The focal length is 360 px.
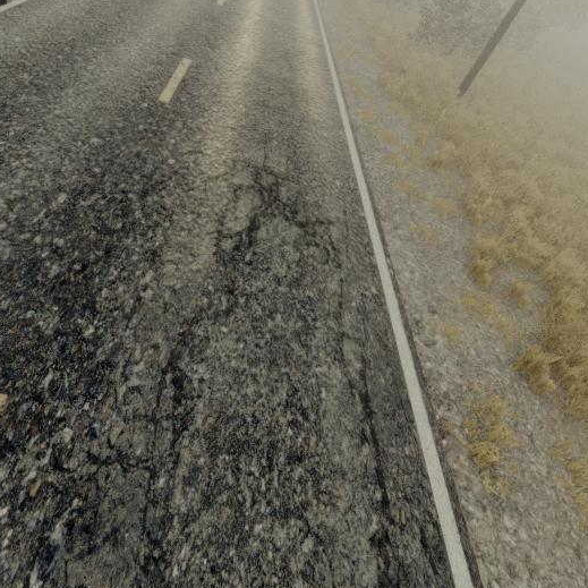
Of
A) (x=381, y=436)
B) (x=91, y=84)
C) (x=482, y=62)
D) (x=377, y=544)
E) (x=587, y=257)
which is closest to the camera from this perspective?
(x=377, y=544)

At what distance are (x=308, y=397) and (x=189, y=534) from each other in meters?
1.40

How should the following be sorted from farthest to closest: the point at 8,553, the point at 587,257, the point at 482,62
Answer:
the point at 482,62
the point at 587,257
the point at 8,553

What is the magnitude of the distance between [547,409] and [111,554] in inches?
187

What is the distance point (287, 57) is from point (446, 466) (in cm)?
1007

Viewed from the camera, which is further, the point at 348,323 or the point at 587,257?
the point at 587,257

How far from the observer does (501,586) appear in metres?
3.18

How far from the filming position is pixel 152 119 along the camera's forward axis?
5.44m

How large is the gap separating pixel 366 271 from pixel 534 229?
466 centimetres

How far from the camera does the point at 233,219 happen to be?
4595 mm

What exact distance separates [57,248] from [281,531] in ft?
10.5

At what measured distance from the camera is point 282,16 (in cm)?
1207

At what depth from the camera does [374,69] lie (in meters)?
12.0

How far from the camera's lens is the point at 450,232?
6.55 m

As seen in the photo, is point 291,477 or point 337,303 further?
point 337,303

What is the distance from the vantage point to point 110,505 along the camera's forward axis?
8.06 ft

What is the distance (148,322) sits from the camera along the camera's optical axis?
333cm

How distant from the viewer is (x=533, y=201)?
813cm

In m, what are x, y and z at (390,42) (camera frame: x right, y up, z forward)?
(4.19, 10.99, 15.16)

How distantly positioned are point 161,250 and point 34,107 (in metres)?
3.21

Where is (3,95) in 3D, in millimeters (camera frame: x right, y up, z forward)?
(-4088, 2797, 4773)

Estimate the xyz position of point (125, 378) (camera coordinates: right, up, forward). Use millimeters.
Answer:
(-1377, -681, 2965)

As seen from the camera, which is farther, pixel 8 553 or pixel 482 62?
pixel 482 62
